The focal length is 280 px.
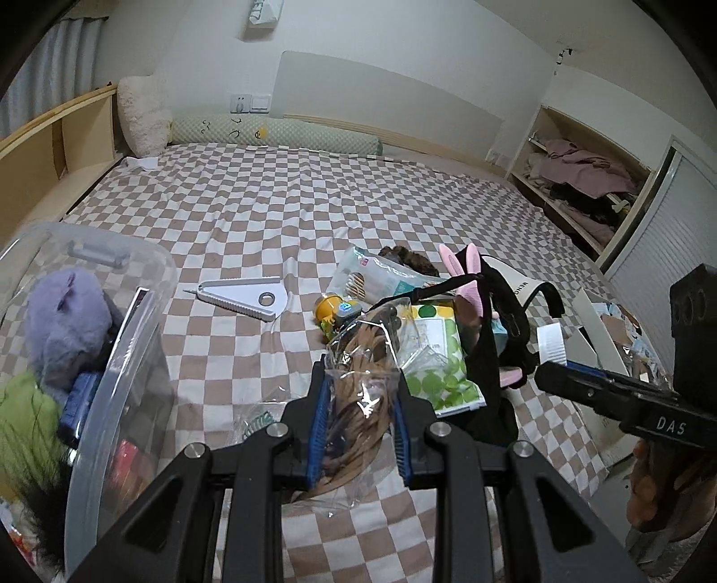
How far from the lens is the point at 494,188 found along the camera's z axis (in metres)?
1.189

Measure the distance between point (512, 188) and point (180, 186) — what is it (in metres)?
1.582

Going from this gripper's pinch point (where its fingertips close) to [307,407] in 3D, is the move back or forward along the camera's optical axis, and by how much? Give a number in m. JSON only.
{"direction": "back", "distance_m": 0.039}

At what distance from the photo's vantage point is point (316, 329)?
42.3cm

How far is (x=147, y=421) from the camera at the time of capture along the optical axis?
0.651ft

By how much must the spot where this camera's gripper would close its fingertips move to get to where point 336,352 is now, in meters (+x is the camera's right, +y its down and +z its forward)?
(-0.009, -0.013, 0.001)

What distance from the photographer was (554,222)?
1.144m

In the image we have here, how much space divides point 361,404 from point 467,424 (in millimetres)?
258

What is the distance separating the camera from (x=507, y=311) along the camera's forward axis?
398 mm

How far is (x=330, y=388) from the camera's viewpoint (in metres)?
0.114

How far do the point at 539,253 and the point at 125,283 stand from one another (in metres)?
1.130

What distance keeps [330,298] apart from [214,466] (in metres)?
0.352

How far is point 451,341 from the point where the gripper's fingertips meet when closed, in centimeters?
24.0

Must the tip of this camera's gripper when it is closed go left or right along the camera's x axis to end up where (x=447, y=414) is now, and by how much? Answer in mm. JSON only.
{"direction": "right", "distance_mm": 111}

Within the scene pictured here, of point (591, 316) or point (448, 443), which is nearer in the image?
point (448, 443)

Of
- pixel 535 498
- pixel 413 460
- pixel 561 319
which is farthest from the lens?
pixel 561 319

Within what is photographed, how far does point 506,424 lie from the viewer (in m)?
0.360

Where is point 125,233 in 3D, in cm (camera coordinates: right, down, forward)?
(-49.8, -15.7, 42.2)

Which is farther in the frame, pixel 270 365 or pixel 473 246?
pixel 473 246

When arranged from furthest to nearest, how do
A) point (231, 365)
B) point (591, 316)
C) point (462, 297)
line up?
point (591, 316), point (462, 297), point (231, 365)

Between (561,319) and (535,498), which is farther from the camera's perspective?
(561,319)

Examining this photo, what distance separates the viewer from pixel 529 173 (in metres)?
1.264

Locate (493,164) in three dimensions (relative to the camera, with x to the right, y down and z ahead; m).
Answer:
(0.812, -0.843, 1.325)

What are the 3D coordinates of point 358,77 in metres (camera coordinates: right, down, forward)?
(0.011, -0.965, 0.863)

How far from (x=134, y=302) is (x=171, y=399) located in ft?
0.532

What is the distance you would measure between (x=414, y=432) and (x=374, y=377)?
0.041m

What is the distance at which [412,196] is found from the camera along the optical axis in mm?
848
